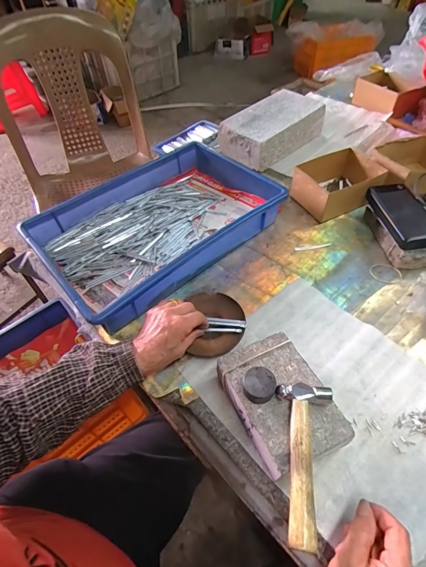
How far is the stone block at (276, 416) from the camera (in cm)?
41.1
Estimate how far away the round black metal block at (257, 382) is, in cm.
38.5
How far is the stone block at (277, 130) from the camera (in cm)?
82.0
